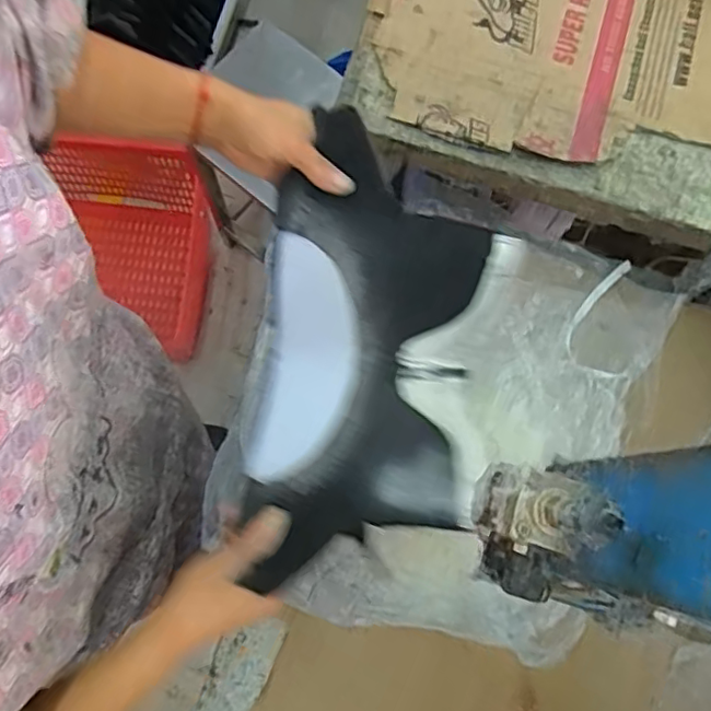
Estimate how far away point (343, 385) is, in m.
0.438
